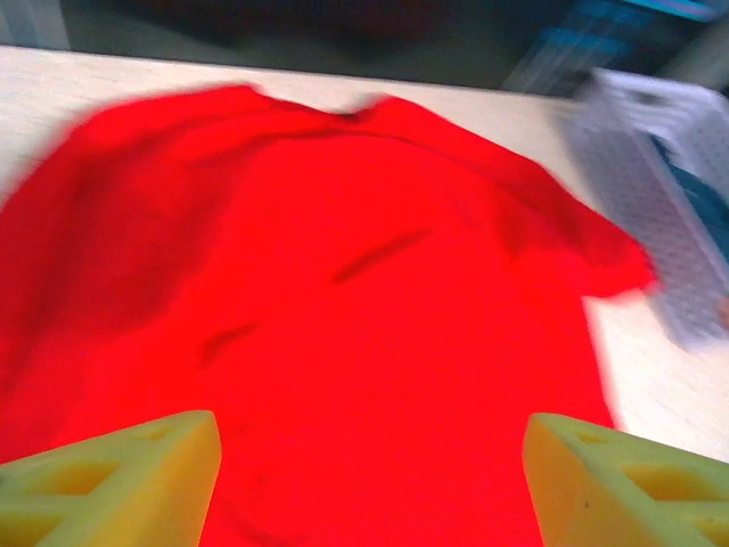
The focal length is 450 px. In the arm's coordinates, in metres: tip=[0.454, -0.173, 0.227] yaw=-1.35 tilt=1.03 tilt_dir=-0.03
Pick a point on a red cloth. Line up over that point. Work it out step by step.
Red cloth: pixel (343, 296)
Going straight down, the gripper lands at: (238, 488)
Error right in the picture: about 0.057 m
Error up in the picture: about 0.133 m
Picture right, in the arm's axes = (cos(yaw), sin(yaw)) = (cos(-1.35), sin(-1.35)) = (0.219, -0.976)
Picture up, in the arm's axes = (-sin(yaw), cos(yaw)) = (0.976, 0.219)
Move = error right * picture right + error up * picture up = 0.057 * (0.219, -0.976) + 0.133 * (0.976, 0.219) = (0.142, -0.027) m
Target = tip + move = (0.454, -0.173) + (0.142, -0.027) = (0.596, -0.200) m
Distance to move = sqrt(0.142^2 + (-0.027)^2) = 0.145 m
Lined up before the move (within 0.02 m)? 0.145 >= 0.02, so no
